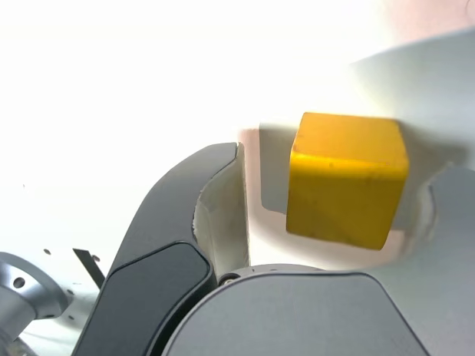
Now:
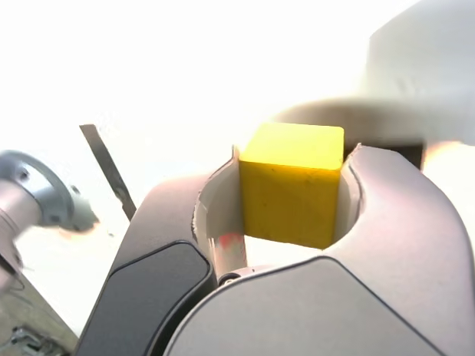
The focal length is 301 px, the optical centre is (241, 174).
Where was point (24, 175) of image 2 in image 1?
[23, 283]
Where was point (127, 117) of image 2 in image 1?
hidden
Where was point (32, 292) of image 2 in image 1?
hidden
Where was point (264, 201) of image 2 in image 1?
moved
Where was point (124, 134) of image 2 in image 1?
hidden
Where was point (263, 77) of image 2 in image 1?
[258, 260]
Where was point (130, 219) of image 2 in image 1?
hidden
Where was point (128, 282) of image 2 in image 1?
on the gripper
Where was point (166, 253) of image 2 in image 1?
on the gripper
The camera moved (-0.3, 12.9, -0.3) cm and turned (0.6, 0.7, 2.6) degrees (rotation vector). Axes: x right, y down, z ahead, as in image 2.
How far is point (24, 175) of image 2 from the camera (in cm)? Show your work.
Match in image 1: (23, 283)
Lens distortion: small
Without the rotation = (23, 283) rotated by (-0.6, -0.7, -2.6) degrees = (22, 298)
Disparity in y = 298 - 175 = 123 px
Pixels from centre = 298 - 174 = 124 px
Depth = (focal length × move down - pixels from centre × move ahead) / disparity = (301 × 12.9 - 124 × (-0.3)) / 123 = (3882.9 - (-37.2)) / 123 = 3920.1 / 123 = 31.9 cm
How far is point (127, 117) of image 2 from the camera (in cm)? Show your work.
Match in image 1: hidden, so can't triangulate
Depth ≈ 26.1 cm
